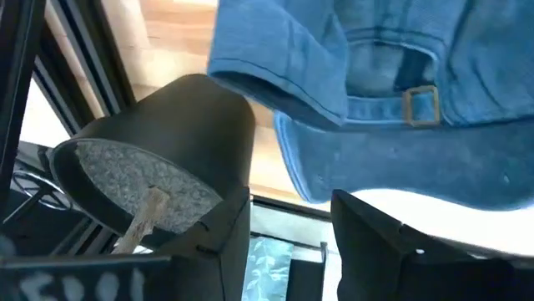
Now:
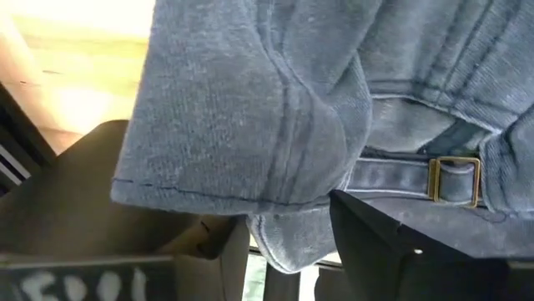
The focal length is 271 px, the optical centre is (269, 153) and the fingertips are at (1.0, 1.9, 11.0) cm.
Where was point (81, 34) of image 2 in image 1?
[179, 7]
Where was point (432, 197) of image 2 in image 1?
[408, 122]
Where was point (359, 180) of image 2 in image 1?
[353, 113]
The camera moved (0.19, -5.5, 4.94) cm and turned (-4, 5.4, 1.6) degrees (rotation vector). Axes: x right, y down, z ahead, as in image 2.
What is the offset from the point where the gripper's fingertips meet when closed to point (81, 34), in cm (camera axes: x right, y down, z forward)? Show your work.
Same point in image 1: (179, 7)
Lens distortion: small
With the camera's turn undone = (179, 7) rotated by (4, -5.4, -1.6) degrees = (140, -22)
Disparity in x = 140 − 81 = 59 px
Pixels from centre = 140 − 269 = -129 px
Depth = (focal length × move right − pixels from centre × move ahead) / disparity = (271 × 0.19 − (-129) × 4.94) / 59 = (51.49 − (-637.26)) / 59 = 688.75 / 59 = 11.7 cm
Right of the camera = (x − centre x) × depth / focal length = (81 − 269) × 11.7 / 271 = -8.1 cm
Down from the camera = (y − centre y) × depth / focal length = (34 − 153) × 11.7 / 271 = -5.1 cm
From the fingertips = (right, down, depth) − fingertips = (-8.1, -5.1, 11.7) − (1.0, 1.9, 11.0) = (-9.1, -7.0, 0.7) cm
Would the fingertips close on that exact spot? no
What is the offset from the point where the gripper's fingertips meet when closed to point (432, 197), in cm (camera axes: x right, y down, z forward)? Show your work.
Same point in image 1: (408, 122)
Lens distortion: small
With the camera's turn undone = (408, 122) rotated by (4, -5.4, -1.6) degrees = (377, 101)
Disparity in y = 101 − 197 = -96 px
Pixels from centre = 101 − 153 = -52 px
Depth = (focal length × move down − pixels from centre × move ahead) / disparity = (271 × (-5.5) − (-52) × 4.94) / (-96) = (-1490.5 − (-256.88)) / (-96) = -1233.62 / (-96) = 12.9 cm
Right of the camera = (x − centre x) × depth / focal length = (432 − 269) × 12.9 / 271 = 7.8 cm
Down from the camera = (y − centre y) × depth / focal length = (197 − 153) × 12.9 / 271 = 2.1 cm
From the fingertips = (right, down, depth) − fingertips = (7.8, 2.1, 12.9) − (1.0, 1.9, 11.0) = (6.8, 0.2, 1.9) cm
Would the fingertips close on that exact spot? no
